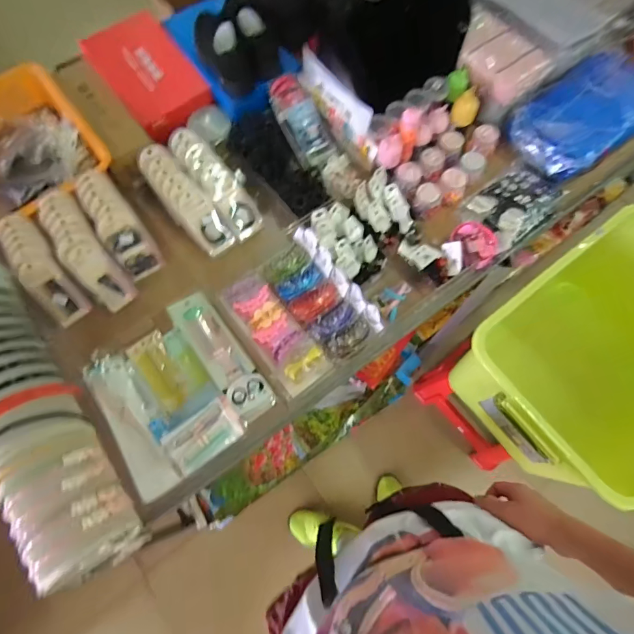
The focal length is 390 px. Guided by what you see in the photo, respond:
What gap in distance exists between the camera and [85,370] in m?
0.759

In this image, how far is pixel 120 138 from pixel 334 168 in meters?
0.492

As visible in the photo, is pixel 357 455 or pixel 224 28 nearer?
pixel 224 28

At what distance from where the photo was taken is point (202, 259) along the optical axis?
882 mm

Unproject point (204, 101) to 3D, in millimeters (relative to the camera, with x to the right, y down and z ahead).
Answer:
(-276, -526, 966)

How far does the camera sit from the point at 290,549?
4.592ft

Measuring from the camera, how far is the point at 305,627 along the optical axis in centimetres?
47.5

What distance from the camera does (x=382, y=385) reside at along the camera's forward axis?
1369mm

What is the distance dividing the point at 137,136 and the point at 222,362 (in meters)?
0.577

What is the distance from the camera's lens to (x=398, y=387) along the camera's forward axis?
1.375 meters

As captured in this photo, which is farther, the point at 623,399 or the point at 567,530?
the point at 623,399

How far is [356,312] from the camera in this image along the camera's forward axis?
0.792 metres

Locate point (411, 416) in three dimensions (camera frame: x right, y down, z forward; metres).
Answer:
(0.424, 0.447, 1.777)

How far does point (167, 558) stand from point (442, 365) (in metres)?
1.234

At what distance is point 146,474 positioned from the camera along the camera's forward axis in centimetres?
70.5

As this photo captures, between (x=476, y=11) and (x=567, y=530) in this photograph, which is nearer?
(x=567, y=530)

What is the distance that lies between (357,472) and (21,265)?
1266mm

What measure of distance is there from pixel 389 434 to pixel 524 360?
2.331 feet

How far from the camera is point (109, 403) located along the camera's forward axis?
732 mm

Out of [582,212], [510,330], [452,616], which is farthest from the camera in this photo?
[582,212]

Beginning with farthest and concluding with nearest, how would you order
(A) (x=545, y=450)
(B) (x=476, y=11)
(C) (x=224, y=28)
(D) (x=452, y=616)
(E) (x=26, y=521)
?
(B) (x=476, y=11) > (C) (x=224, y=28) > (A) (x=545, y=450) > (E) (x=26, y=521) > (D) (x=452, y=616)

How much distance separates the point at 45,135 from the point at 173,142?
289 mm

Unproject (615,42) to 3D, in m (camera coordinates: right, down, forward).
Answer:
(0.787, -0.723, 1.040)
